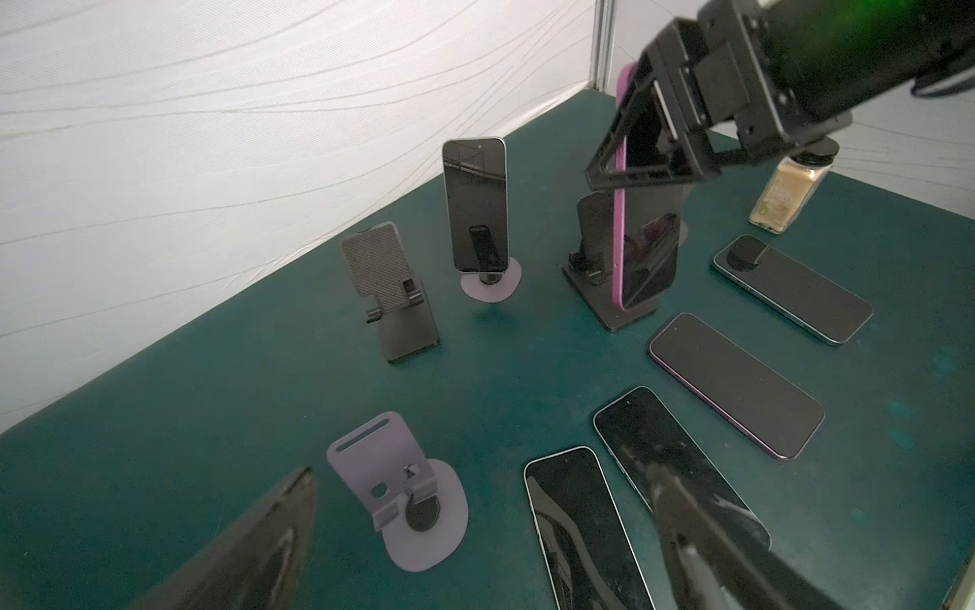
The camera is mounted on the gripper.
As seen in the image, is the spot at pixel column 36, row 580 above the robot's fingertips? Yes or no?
No
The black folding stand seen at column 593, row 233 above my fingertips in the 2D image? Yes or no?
Yes
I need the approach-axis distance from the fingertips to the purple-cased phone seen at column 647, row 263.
166 mm
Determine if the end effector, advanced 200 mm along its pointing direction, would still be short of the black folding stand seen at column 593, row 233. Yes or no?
Yes
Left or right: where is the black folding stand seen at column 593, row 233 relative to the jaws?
Right
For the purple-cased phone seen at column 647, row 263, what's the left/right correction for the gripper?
Right: 123 mm
